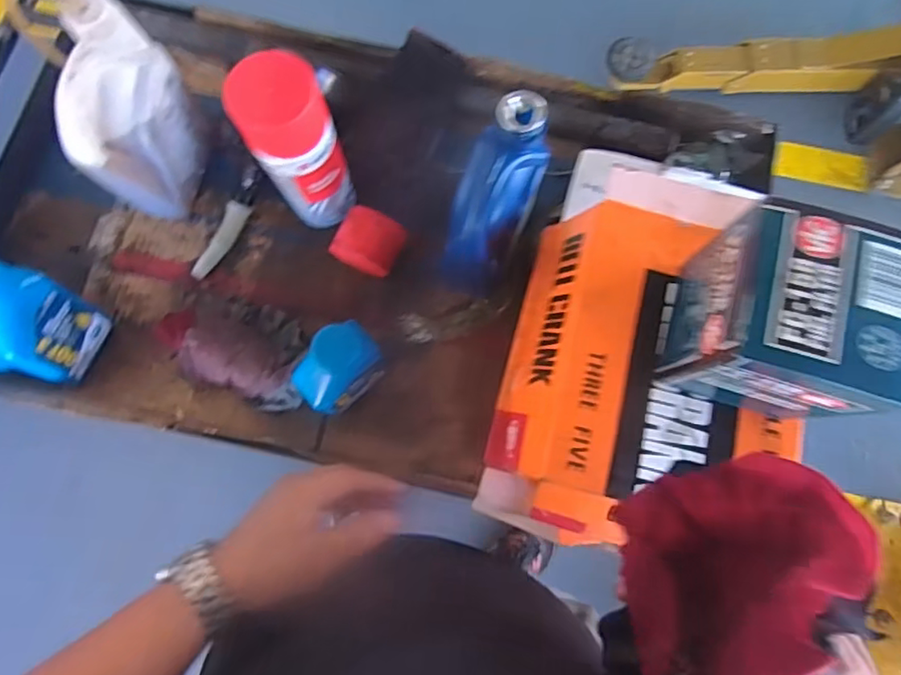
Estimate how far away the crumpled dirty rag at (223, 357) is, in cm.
60.3
